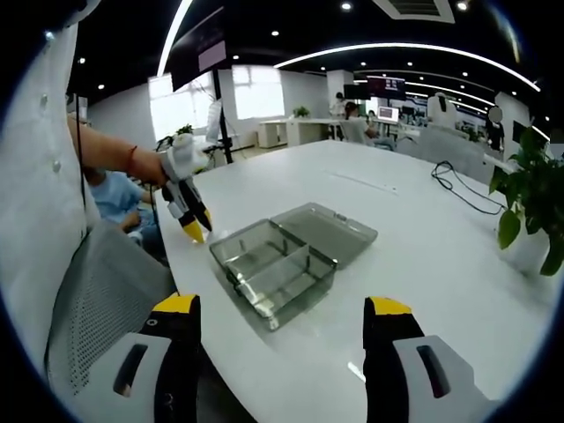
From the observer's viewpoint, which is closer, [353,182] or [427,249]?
[427,249]

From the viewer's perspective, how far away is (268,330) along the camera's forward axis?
0.644 feet

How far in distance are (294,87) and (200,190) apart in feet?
20.42

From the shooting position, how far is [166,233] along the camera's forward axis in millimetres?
401

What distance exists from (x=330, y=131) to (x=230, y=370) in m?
4.46

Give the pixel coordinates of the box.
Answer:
(273, 264)

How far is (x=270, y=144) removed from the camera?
4870mm

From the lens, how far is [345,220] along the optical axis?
336 mm

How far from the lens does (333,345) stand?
17.0cm

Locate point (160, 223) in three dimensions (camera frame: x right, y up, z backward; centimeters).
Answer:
(-34.2, -2.2, -44.4)

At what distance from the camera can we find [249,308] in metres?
0.23

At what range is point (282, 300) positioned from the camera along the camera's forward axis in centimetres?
23.2

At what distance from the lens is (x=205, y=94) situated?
3915 millimetres

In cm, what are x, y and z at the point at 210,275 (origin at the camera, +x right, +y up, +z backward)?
(-12.0, -9.9, -28.2)

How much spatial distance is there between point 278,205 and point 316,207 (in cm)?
11.7

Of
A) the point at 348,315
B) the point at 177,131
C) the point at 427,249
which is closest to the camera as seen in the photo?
the point at 348,315

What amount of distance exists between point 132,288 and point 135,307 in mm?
32

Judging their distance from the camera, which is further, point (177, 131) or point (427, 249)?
point (177, 131)
